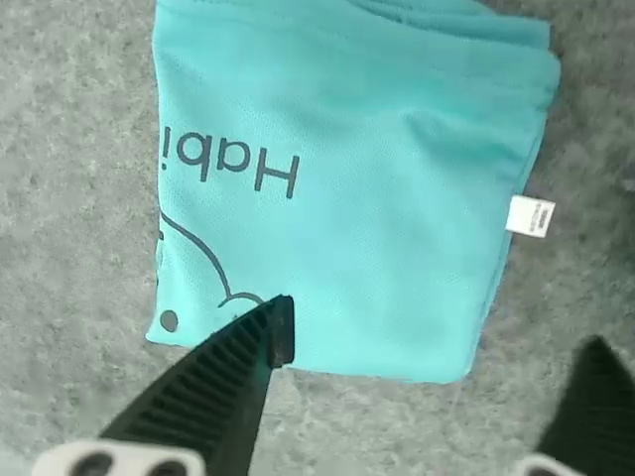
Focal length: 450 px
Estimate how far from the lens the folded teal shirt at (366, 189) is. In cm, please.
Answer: Roughly 20.0cm
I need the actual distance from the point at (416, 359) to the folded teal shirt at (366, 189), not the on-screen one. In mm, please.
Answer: Roughly 90mm
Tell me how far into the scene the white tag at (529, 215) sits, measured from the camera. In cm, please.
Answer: Roughly 19.5cm
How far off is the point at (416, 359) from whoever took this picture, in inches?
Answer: Roughly 8.8in
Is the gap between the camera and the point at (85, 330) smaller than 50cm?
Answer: Yep
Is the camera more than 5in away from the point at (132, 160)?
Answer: Yep
